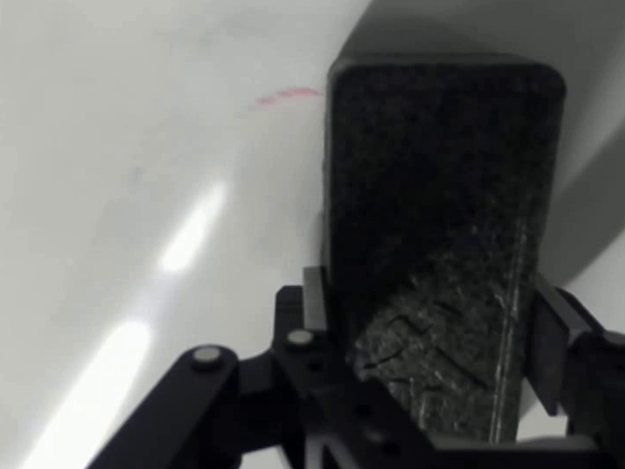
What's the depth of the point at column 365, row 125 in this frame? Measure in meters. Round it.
Approx. 0.13 m.
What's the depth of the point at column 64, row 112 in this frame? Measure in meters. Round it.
Approx. 0.16 m.
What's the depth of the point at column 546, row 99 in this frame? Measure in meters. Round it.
Approx. 0.13 m.
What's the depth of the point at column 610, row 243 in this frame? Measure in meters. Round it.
Approx. 0.17 m.
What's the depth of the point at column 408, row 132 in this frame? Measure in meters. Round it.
Approx. 0.13 m.
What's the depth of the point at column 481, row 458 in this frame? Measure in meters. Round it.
Approx. 0.09 m.
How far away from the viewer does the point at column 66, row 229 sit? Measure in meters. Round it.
Approx. 0.17 m.
